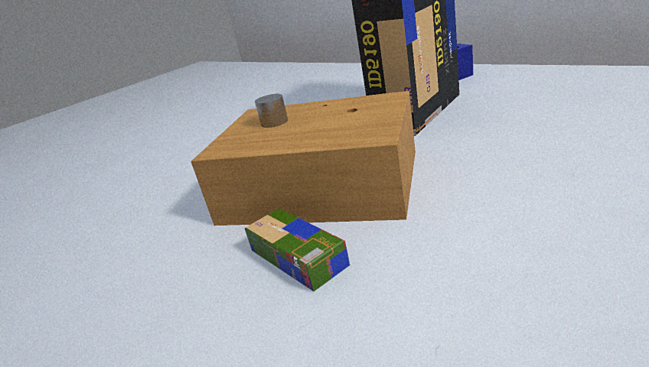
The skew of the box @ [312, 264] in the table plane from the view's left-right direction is 49°.
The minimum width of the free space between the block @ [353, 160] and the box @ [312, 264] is 0.01 meters.
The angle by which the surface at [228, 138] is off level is 0°.
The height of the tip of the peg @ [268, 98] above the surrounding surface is 0.02 meters.
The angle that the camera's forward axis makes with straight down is 63°.
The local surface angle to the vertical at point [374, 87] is 0°.
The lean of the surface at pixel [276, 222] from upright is 90°.
